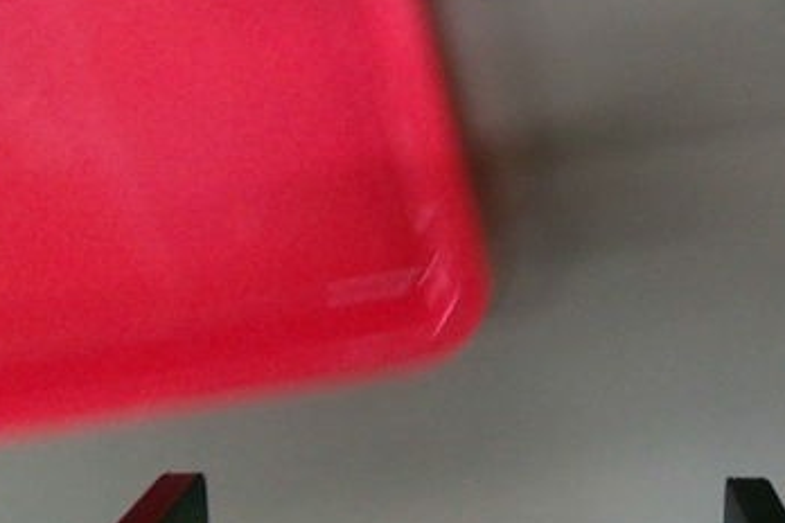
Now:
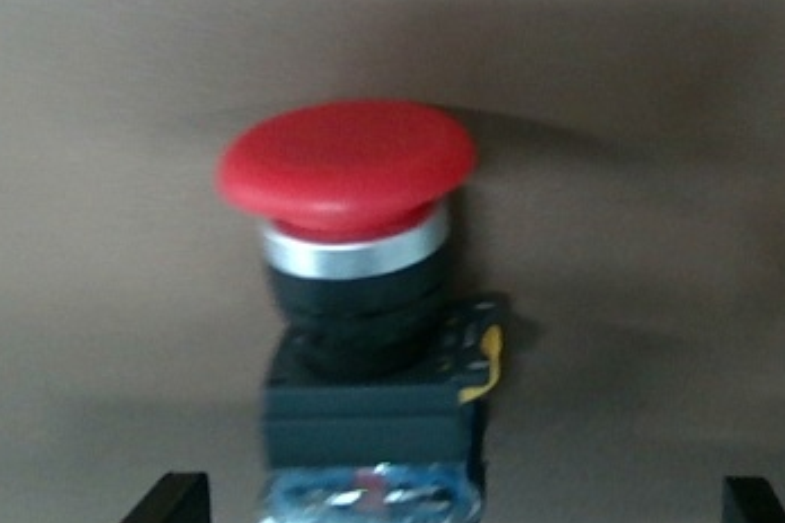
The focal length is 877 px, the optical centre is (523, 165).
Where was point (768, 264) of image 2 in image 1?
out of view
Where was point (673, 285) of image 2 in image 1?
out of view
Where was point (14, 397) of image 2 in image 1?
[782, 264]
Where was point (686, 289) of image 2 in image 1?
out of view
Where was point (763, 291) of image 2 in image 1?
out of view
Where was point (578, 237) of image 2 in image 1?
out of view
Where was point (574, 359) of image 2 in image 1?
out of view
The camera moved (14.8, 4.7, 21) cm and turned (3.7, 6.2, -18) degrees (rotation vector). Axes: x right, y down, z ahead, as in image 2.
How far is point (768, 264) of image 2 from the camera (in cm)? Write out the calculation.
In image 1: out of view, so can't triangulate
Estimated depth ≈ 16.2 cm
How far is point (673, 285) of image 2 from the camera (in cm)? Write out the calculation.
In image 1: out of view, so can't triangulate
Estimated depth ≈ 16.3 cm
